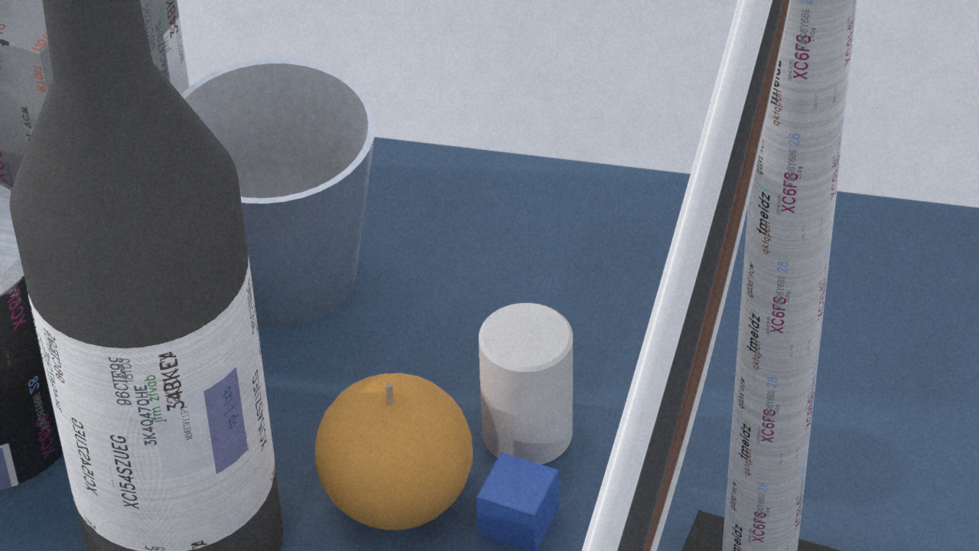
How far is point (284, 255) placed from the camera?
0.996 metres

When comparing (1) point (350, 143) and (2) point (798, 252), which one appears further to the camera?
(1) point (350, 143)

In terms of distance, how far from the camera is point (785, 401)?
824 millimetres

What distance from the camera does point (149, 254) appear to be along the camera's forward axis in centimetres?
79.9

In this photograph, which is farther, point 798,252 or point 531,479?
point 531,479

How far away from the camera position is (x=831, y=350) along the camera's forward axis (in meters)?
1.021

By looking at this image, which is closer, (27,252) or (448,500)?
(27,252)

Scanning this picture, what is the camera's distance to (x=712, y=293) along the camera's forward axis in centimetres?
68.8

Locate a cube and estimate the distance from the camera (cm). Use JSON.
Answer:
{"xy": [517, 502], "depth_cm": 93.7}

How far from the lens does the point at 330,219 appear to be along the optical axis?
3.248 ft

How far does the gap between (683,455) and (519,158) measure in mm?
425

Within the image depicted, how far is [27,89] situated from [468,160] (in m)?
0.232

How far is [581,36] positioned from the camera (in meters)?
2.516

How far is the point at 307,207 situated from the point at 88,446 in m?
0.152

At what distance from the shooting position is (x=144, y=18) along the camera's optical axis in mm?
994

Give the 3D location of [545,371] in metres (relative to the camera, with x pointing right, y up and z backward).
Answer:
(0.021, -0.036, -0.941)

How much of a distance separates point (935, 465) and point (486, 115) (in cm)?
148.8

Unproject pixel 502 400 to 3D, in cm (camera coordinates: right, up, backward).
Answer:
(0.5, -4.8, -95.5)
